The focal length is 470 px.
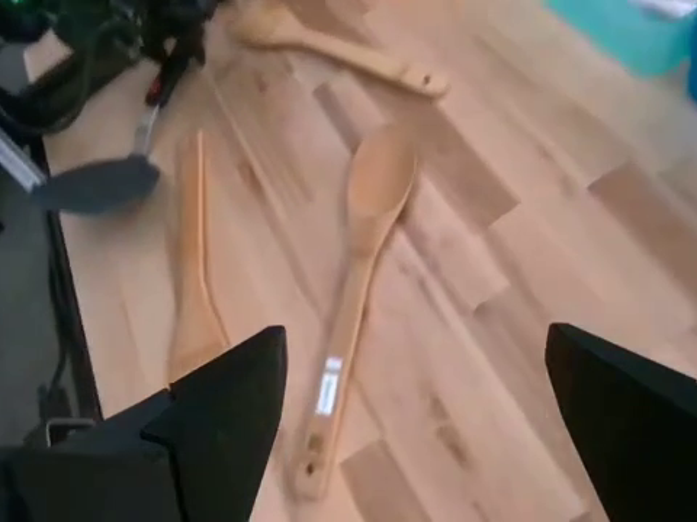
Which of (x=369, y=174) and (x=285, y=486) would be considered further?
(x=369, y=174)

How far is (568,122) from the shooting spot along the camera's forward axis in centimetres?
36.3

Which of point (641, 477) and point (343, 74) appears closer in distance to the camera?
point (641, 477)

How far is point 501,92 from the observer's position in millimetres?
395

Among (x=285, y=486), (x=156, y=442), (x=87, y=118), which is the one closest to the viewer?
(x=156, y=442)

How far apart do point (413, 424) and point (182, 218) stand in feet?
0.998

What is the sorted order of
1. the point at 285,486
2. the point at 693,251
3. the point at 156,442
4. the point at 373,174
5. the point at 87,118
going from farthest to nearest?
1. the point at 87,118
2. the point at 373,174
3. the point at 285,486
4. the point at 693,251
5. the point at 156,442

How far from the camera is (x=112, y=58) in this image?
599mm

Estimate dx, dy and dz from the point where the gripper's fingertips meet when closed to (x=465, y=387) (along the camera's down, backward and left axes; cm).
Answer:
(7.0, -21.7, -6.4)

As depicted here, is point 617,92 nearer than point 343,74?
Yes

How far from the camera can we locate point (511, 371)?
317 millimetres

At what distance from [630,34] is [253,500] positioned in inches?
17.12

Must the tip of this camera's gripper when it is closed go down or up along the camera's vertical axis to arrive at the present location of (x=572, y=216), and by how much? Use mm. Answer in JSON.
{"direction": "up", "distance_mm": 51}

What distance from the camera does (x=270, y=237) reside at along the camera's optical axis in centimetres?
43.4

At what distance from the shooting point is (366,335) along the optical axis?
36.6cm

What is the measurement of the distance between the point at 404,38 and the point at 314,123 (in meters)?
0.122

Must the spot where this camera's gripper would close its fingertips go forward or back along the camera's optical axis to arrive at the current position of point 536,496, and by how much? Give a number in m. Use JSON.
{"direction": "forward", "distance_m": 0.178}

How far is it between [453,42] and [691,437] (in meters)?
0.439

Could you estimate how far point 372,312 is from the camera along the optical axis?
14.61 inches

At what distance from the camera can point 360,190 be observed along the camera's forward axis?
15.97 inches

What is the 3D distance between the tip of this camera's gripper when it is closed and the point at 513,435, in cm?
23.6

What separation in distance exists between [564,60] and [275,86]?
0.284m

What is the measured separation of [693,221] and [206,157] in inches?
17.22

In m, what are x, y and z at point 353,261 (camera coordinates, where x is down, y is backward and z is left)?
(0.001, -0.386, -0.005)

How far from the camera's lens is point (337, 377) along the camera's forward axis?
1.167 feet

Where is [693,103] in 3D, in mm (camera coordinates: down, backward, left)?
(-117, -330, -256)

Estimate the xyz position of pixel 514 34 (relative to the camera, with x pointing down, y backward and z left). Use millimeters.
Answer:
(-204, -411, -149)
